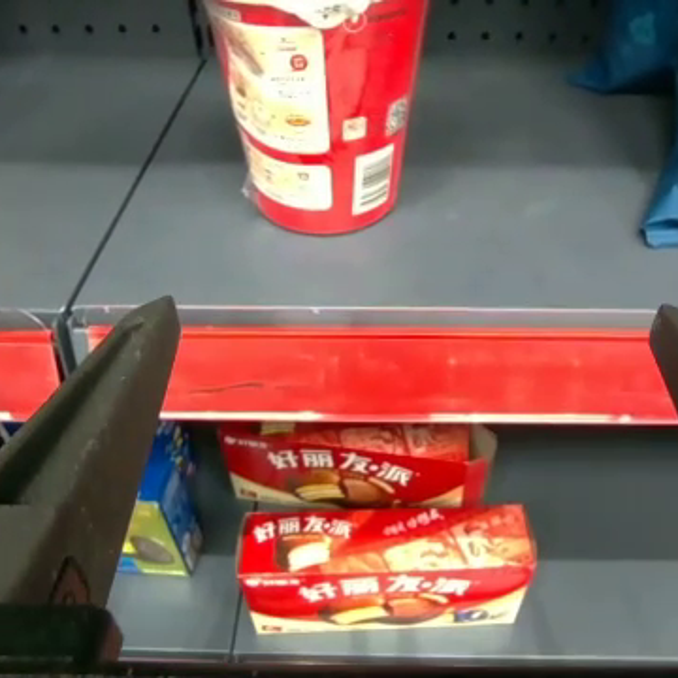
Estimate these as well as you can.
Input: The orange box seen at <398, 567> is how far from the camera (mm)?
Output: Depth: 512 mm.
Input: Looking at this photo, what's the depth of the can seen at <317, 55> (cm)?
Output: The can seen at <317, 55> sits about 22.6 cm away.
